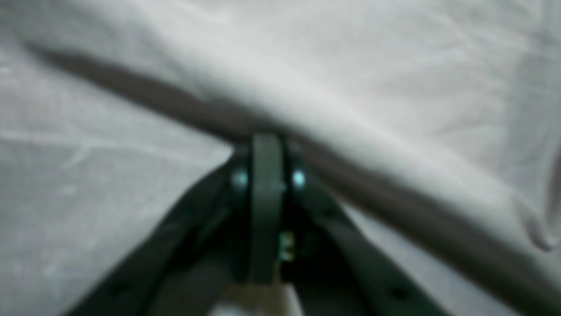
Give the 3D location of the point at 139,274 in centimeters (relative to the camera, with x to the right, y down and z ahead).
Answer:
(-2.8, 2.3, 6.5)

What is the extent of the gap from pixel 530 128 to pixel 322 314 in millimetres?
144

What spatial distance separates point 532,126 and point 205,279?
0.538 feet

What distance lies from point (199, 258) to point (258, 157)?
0.035m

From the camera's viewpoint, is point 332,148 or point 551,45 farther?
point 551,45

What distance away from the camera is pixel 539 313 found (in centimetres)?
15.1

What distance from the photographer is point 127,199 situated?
11.7cm

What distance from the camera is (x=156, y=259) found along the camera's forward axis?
70 mm

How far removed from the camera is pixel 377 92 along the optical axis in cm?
15.0

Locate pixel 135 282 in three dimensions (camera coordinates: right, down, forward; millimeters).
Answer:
(-28, 24, 63)

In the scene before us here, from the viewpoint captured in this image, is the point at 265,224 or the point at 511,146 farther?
the point at 511,146

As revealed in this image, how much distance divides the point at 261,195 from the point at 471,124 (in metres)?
0.112

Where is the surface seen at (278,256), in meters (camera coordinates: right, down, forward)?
(-0.001, 0.029, 0.102)

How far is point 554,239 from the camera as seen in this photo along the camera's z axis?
6.02 inches

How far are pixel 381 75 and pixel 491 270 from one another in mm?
93

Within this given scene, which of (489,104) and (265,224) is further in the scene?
(489,104)

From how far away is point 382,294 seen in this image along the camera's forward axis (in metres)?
0.064

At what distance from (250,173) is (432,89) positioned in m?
0.099

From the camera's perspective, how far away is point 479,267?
0.146 metres

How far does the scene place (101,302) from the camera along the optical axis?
0.191ft

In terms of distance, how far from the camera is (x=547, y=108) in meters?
0.172
